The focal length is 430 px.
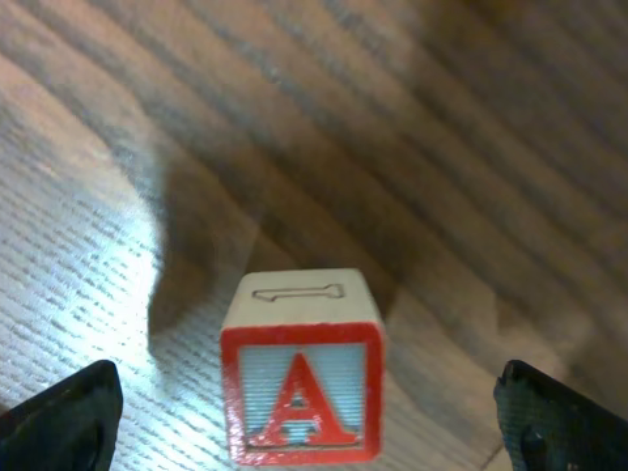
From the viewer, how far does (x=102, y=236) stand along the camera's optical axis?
3.99 inches

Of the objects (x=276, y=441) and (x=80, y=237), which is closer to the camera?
(x=276, y=441)

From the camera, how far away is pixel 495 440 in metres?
0.118

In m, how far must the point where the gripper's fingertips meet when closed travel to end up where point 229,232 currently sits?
0.039

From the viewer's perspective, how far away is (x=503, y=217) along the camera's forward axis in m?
0.104

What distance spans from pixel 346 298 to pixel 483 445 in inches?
2.76

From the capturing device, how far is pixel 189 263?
4.08 inches

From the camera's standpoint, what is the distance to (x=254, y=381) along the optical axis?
77 mm

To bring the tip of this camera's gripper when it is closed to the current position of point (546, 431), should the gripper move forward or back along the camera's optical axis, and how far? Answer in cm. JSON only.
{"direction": "back", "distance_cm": 2.1}

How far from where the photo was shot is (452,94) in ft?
0.317

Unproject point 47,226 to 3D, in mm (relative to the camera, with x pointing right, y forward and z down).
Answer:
(-64, 100, -2)

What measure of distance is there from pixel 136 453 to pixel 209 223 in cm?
6.9

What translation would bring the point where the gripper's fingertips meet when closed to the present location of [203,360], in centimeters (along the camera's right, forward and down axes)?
(-2.6, 1.5, -0.1)

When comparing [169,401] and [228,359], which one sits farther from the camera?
[169,401]

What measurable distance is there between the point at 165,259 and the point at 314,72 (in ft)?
0.185

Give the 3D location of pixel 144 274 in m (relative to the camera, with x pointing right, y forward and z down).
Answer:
(-0.042, 0.104, 0.010)

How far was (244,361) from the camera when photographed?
76 millimetres

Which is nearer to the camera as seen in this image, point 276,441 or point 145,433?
point 276,441

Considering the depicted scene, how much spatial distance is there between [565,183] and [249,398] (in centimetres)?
8.7

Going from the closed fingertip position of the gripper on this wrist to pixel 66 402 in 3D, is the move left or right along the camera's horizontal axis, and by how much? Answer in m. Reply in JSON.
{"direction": "left", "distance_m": 0.042}

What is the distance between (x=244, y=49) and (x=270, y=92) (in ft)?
0.035

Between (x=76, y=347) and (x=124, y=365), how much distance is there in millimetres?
13

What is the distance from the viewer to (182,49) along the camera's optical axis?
0.303 ft

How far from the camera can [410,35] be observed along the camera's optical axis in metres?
0.093

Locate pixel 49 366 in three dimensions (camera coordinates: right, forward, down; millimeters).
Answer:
(-69, 109, 34)
